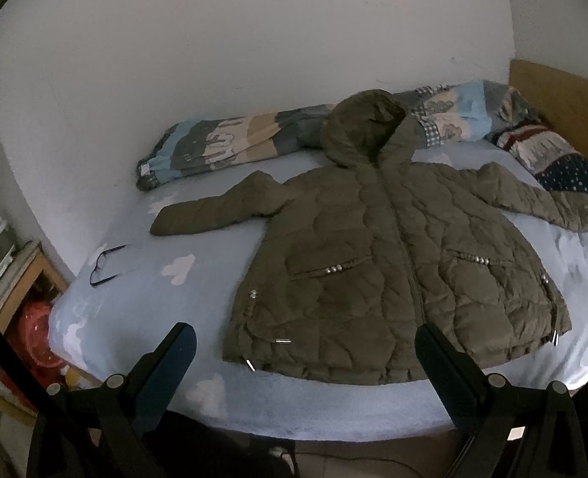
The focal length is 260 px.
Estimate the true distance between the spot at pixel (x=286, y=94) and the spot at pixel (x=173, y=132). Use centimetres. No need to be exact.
~61 centimetres.
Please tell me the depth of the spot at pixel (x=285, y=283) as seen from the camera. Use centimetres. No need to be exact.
~41 centimetres.
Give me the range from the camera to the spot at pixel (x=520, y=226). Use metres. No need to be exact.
~0.43 metres.
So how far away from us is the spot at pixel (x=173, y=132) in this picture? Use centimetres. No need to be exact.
~111 centimetres.
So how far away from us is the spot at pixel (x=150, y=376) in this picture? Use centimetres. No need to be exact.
~7 centimetres.
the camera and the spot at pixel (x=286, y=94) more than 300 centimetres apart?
No.
